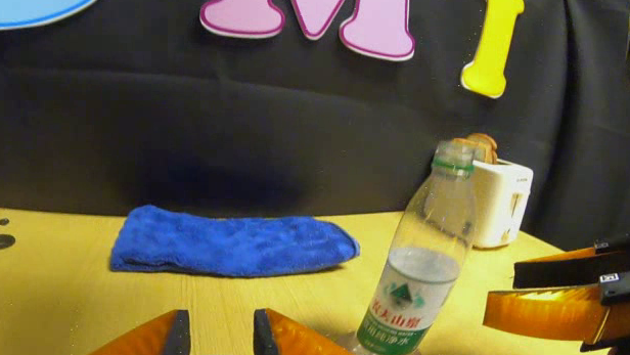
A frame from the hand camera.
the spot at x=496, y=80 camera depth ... 0.636 meters.
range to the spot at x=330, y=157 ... 0.575 meters.
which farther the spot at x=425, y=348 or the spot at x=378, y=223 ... The spot at x=378, y=223.
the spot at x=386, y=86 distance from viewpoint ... 0.544 meters.
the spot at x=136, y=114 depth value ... 0.406 meters.
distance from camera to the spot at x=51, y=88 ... 0.330 meters.
